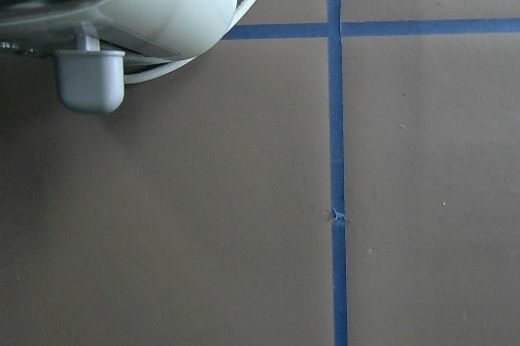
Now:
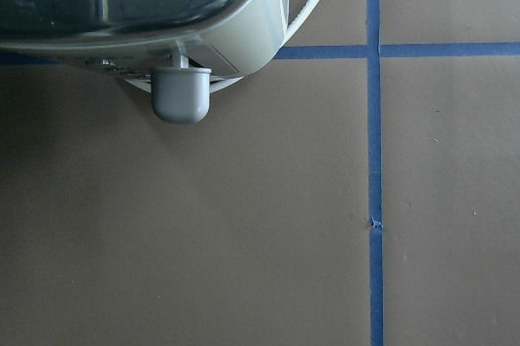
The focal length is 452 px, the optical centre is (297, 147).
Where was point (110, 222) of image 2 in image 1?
[55, 215]
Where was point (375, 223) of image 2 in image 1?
[338, 214]
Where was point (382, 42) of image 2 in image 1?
[344, 19]
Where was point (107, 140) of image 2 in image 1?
[49, 128]
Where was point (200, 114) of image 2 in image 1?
[113, 102]
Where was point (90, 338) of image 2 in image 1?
[39, 337]
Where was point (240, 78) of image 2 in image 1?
[189, 60]
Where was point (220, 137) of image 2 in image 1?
[170, 124]
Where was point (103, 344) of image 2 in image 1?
[53, 343]
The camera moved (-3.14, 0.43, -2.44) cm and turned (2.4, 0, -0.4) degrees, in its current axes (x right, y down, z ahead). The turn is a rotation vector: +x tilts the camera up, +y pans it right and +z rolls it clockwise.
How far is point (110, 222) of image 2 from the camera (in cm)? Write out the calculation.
Same point in image 1: (55, 215)
Lens distortion: small
Without the rotation = (55, 215) rotated by (-2.4, 0, 0.4) degrees = (53, 233)
Disparity in x = 53 − 110 = -57 px
Pixels from centre = 53 − 297 = -244 px
Depth = (focal length × move right − pixels from centre × move ahead) / disparity = (452 × (-3.14) − (-244) × (-2.44)) / (-57) = (-1419.28 − 595.36) / (-57) = -2014.64 / (-57) = 35.3 cm
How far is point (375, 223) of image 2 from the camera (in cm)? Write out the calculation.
Same point in image 1: (338, 214)
Lens distortion: small
Without the rotation = (338, 214) rotated by (-2.4, 0, 0.4) degrees = (338, 234)
Disparity in x = 338 − 375 = -37 px
Pixels from centre = 338 − 297 = 41 px
Depth = (focal length × move right − pixels from centre × move ahead) / disparity = (452 × (-3.14) − 41 × (-2.44)) / (-37) = (-1419.28 − (-100.04)) / (-37) = -1319.24 / (-37) = 35.7 cm
